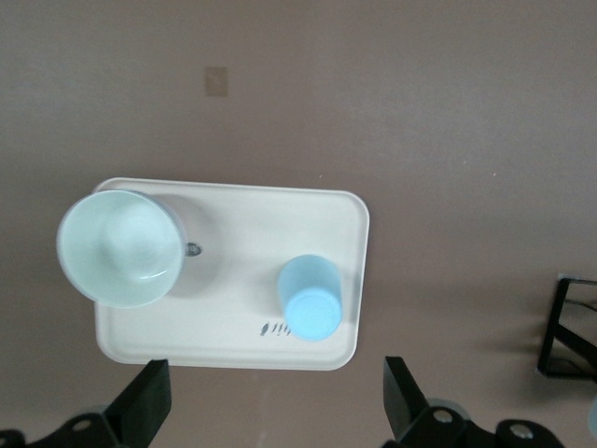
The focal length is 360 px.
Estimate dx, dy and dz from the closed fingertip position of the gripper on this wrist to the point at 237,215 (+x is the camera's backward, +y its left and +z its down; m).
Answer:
(-0.241, 0.061, -0.077)

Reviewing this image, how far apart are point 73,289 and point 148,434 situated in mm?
356

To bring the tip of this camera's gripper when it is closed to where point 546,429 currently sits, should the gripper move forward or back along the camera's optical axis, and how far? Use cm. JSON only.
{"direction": "back", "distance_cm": 6.8}

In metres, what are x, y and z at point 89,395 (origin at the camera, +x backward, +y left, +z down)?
(-0.444, 0.263, 0.207)

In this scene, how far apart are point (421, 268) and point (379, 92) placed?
206 millimetres

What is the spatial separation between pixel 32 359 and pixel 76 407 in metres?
0.079

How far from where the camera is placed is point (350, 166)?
400 millimetres

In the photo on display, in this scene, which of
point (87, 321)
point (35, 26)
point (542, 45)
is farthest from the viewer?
point (87, 321)

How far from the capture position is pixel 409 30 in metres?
0.373

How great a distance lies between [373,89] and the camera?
15.11 inches

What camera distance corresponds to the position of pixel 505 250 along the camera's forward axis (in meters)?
0.430

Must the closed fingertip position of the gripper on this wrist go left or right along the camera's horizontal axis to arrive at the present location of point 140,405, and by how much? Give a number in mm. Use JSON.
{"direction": "left", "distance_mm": 45}

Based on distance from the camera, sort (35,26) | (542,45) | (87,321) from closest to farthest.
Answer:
(35,26) < (542,45) < (87,321)

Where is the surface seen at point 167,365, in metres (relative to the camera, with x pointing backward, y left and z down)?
(-0.153, 0.057, 0.058)

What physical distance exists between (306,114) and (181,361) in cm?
32.7

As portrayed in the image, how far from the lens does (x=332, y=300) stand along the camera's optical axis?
34.4 centimetres

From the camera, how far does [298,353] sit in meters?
0.442

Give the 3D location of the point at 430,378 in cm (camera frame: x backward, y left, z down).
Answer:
(-46.2, -16.6, 19.3)

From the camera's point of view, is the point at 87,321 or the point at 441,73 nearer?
the point at 441,73

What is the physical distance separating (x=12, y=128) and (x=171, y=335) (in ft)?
0.923

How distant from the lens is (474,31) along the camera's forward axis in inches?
14.80

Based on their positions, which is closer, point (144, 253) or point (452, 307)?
point (144, 253)

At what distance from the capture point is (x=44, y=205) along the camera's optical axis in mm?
394

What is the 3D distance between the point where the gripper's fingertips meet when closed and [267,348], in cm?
29.0

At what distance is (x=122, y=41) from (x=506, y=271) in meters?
0.498

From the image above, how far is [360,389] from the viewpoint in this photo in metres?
0.460
